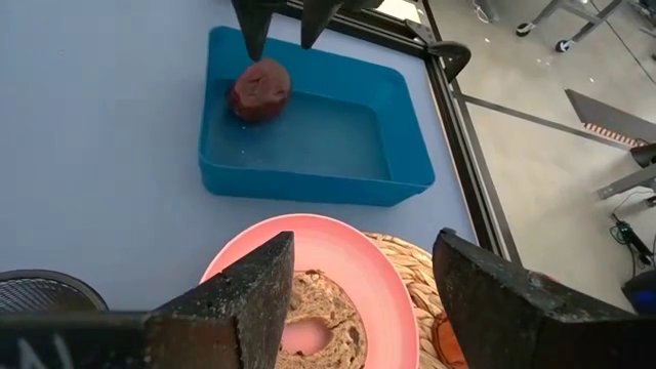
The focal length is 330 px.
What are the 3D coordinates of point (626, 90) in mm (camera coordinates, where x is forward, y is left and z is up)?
(3385, -3077, 997)

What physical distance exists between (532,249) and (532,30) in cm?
256.7

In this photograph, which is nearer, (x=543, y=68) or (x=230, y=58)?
(x=230, y=58)

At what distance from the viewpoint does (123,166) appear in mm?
315

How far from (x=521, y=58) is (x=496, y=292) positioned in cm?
338.4

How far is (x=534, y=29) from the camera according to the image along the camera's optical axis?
128.89 inches

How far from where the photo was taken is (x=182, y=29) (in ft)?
1.399

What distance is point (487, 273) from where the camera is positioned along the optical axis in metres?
0.074

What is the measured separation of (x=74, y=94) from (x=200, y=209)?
0.175 metres

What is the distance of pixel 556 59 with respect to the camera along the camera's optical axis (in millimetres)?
3106

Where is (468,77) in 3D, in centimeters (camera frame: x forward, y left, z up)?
(234.2, -99.2, 78.1)

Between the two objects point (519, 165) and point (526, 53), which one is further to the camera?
point (526, 53)

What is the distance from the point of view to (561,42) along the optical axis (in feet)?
10.578

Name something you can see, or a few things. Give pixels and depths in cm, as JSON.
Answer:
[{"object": "dark-red fruit", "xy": [259, 91], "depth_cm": 35.9}]

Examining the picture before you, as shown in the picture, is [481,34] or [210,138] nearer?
[210,138]

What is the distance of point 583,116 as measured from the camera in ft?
8.854

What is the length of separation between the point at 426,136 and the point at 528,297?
18.53 inches

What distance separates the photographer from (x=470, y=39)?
2.654 meters
